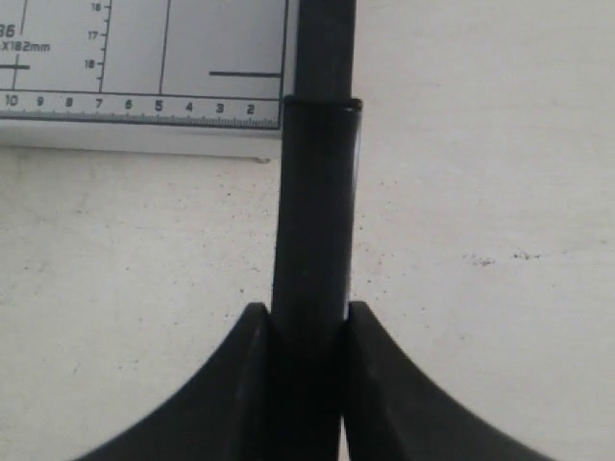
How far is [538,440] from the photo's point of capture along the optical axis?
169mm

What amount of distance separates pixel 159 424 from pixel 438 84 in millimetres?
161

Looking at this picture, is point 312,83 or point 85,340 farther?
point 85,340

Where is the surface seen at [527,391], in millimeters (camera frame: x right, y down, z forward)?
(79, 65, 171)

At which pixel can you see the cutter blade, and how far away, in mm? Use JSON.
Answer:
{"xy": [319, 192], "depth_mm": 102}

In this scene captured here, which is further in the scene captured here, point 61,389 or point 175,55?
point 61,389

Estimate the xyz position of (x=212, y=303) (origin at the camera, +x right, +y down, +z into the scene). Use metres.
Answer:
(-0.036, 0.037, 0.185)

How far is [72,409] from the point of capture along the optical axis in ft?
0.606

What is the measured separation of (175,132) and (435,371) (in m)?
0.125

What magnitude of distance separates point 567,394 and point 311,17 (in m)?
0.155

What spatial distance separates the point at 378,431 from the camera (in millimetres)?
68

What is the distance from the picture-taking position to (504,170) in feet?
0.593

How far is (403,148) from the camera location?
185mm

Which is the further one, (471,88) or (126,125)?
(471,88)

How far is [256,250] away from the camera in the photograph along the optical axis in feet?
0.609

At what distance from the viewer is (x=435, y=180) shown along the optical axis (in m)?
0.183

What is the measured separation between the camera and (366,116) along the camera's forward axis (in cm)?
18.8

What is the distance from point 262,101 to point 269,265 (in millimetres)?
65
